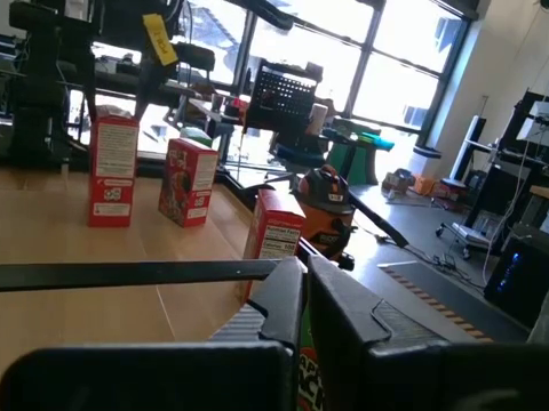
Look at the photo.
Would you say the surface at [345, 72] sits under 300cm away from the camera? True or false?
False.
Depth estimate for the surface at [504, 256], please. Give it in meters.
2.652m.
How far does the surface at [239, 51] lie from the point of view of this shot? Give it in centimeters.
377.7cm.
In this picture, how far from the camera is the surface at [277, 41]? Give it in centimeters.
391.6cm.
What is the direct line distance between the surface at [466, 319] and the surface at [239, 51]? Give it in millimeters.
3120mm.
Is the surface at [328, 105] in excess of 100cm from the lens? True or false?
True.
